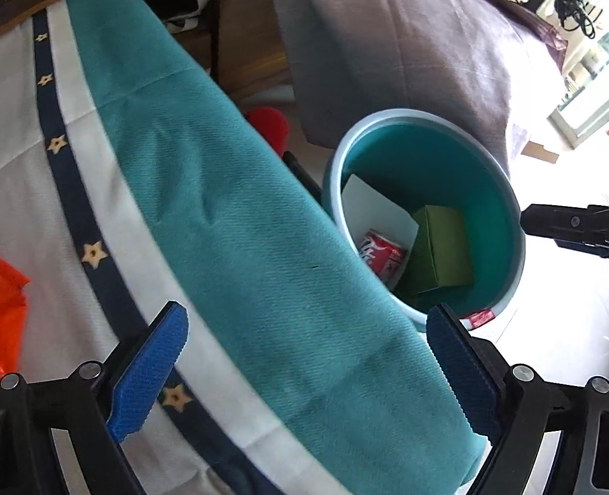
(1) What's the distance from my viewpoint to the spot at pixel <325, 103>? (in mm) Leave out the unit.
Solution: 455
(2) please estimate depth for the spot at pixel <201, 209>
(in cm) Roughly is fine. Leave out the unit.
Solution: 17
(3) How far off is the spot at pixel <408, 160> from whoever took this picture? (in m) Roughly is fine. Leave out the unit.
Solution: 0.37
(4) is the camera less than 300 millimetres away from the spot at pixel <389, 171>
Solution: no
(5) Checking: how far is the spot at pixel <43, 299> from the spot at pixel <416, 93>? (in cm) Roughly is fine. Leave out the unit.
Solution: 41
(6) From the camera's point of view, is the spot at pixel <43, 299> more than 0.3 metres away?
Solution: no
